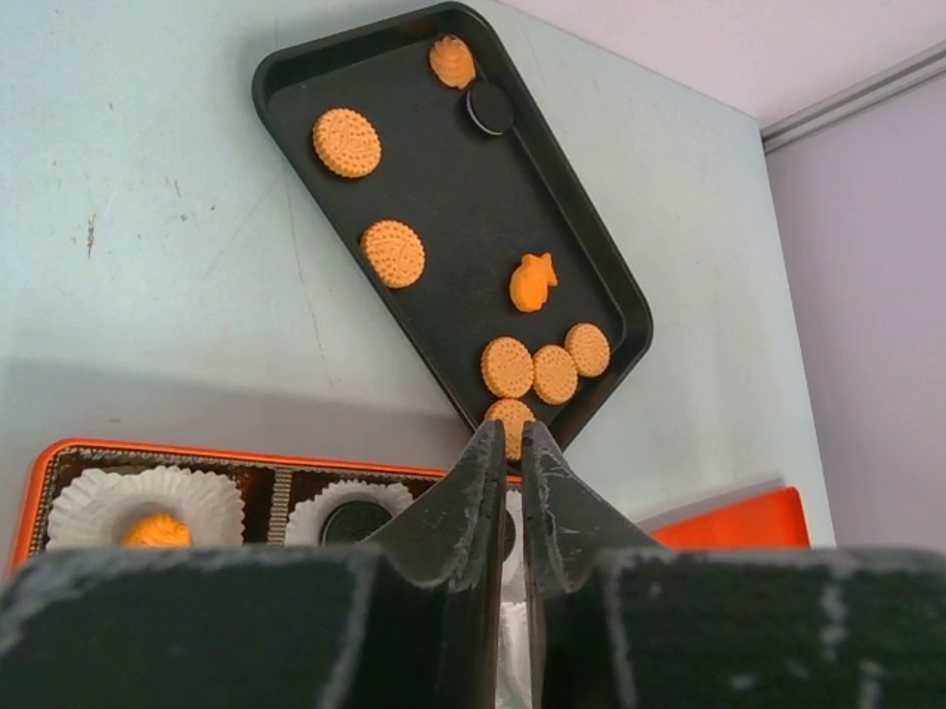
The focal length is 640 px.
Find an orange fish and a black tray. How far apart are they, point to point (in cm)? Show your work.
Orange fish: pixel (535, 279), depth ≈ 52.2 cm
Black tray: pixel (487, 195), depth ≈ 52.6 cm
Offset across the image ≈ 8.1 cm
Depth offset = 52.6 - 52.2 = 0.4 cm
Straight-line distance = √(offset across the image² + depth offset²) = √(8.1² + 0.4²) = 8.1 cm
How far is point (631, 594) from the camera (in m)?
0.03
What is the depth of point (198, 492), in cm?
32.5
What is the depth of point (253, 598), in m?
0.03
